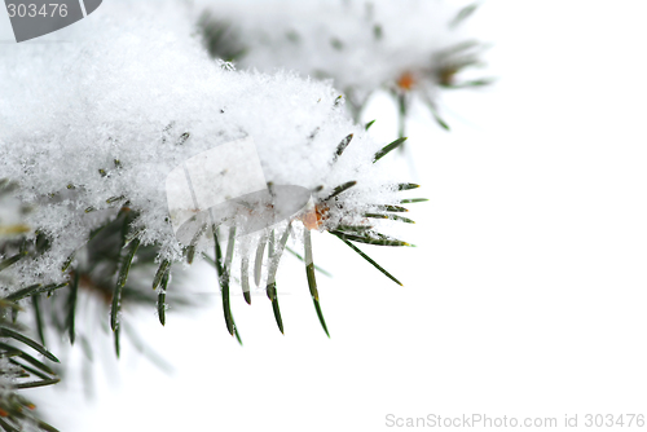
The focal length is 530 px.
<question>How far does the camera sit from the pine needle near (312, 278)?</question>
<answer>9 cm</answer>
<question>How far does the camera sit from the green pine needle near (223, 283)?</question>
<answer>9 cm</answer>
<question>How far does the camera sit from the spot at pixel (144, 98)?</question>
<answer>9 cm</answer>
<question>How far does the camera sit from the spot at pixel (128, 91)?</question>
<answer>9 cm</answer>
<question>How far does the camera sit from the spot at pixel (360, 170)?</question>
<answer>9 cm</answer>
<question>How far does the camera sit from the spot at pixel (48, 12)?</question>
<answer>11 cm</answer>
